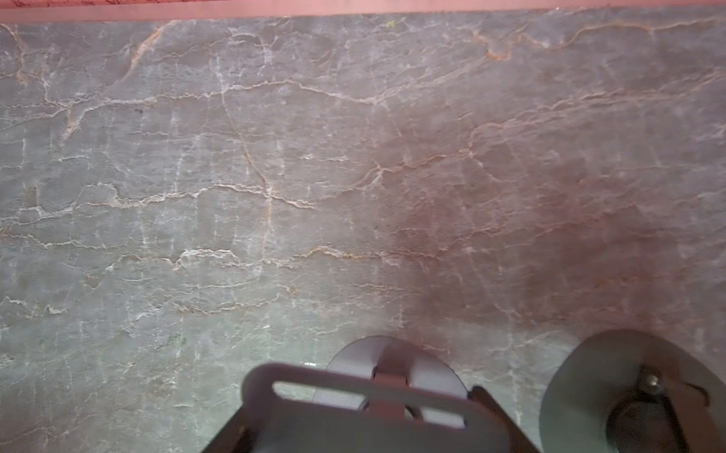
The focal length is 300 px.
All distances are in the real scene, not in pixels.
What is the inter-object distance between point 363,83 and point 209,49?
118 mm

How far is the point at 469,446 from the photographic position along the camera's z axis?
0.063 m

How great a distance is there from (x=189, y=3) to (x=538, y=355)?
32.2cm

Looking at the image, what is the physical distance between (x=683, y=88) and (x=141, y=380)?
1.118ft

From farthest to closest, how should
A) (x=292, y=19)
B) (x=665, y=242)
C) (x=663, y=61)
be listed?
(x=292, y=19) > (x=663, y=61) > (x=665, y=242)

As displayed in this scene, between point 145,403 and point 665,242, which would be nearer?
point 665,242

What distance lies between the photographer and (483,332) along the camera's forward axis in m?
0.155

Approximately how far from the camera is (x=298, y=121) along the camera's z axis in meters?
0.199

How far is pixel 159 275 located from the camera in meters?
0.189

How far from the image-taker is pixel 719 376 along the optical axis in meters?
0.136

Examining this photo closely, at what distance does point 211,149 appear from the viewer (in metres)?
0.204

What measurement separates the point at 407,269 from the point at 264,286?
8.3 cm

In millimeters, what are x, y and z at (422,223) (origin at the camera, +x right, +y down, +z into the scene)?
(34, -1, 172)

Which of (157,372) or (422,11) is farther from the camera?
(422,11)

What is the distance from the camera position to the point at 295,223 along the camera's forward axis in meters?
0.184

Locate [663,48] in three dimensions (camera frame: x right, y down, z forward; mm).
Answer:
(171, -95, 174)

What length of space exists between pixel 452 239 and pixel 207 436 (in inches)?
6.58

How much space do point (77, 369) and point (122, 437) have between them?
5.0 cm

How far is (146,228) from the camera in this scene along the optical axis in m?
0.198

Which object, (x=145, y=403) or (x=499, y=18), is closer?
(x=145, y=403)

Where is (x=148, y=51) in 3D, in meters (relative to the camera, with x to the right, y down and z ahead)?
(-0.160, -0.122, 0.232)

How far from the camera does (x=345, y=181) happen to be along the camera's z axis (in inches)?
7.27

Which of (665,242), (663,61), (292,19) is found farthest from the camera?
(292,19)
